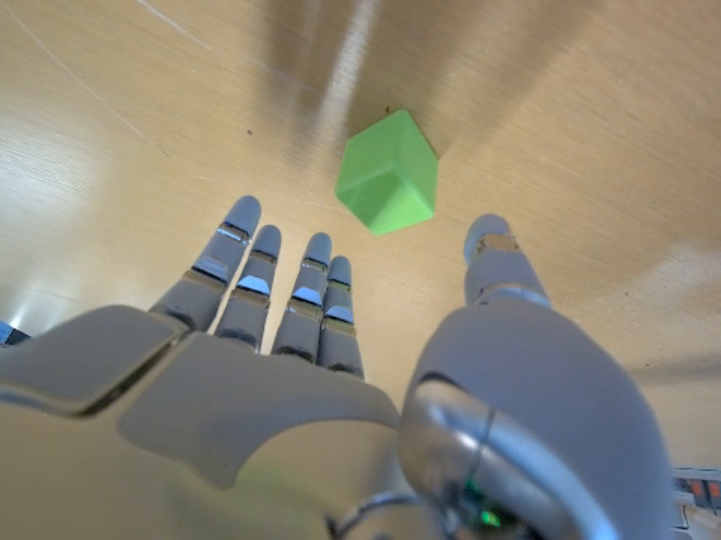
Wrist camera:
Pixel <104, 144> and the green block located at <388, 177> sit about 0.22 m from each other.
The depth of pixel <380, 155> is 0.17 m.
In camera coordinates, pixel <149, 119> has a depth of 0.22 m.
The range from the camera to the green block located at <388, 177> is 0.17 m.
